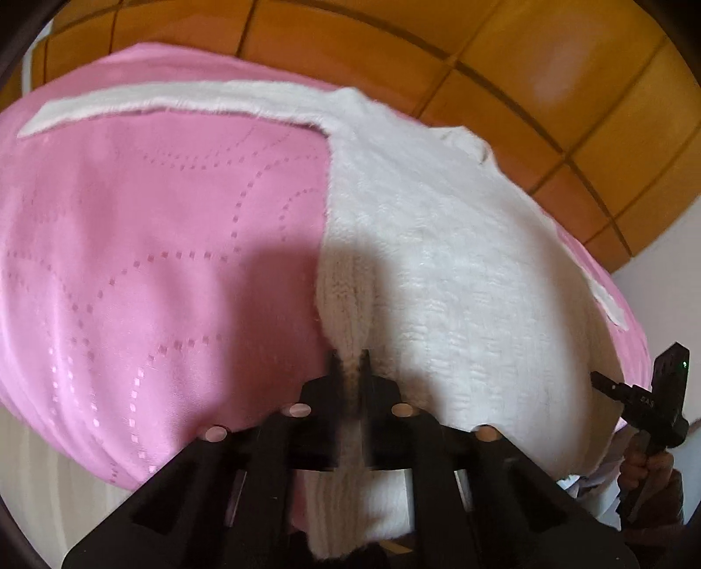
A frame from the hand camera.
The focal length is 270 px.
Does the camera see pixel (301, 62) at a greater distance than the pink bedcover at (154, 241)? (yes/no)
Yes
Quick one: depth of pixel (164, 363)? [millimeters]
~96 millimeters
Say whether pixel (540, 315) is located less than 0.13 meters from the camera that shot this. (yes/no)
No
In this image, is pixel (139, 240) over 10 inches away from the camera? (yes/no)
No
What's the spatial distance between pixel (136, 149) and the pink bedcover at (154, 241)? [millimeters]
~104 millimeters
